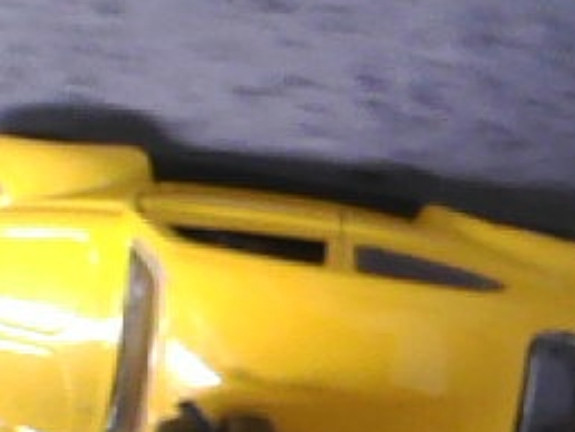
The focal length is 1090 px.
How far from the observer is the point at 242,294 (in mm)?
120

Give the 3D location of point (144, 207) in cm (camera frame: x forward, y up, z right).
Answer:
(12.7, 0.1, -1.7)

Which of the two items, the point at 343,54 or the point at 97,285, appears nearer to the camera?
the point at 97,285

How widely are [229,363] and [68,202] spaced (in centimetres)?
2.9

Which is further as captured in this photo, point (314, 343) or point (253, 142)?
point (253, 142)

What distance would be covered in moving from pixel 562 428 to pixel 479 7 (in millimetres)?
60

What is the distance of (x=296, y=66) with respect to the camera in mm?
157

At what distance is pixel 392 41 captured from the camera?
156 mm

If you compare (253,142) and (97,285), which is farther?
(253,142)

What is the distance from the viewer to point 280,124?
6.21 inches

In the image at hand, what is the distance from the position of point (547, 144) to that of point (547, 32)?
16 mm

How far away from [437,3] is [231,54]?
3.0 centimetres

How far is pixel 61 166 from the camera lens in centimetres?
13.5

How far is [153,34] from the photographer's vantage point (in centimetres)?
15.6

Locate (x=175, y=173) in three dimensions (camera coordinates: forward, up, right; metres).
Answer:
(0.158, 0.006, -0.016)

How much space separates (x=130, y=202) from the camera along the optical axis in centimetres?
12.7

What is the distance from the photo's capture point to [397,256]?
12.9 centimetres

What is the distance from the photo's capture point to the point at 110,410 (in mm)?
125

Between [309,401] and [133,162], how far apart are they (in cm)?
4.0

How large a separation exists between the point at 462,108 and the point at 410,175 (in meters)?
0.01

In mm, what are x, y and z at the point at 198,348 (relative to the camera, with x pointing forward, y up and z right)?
(120, -14, -10)
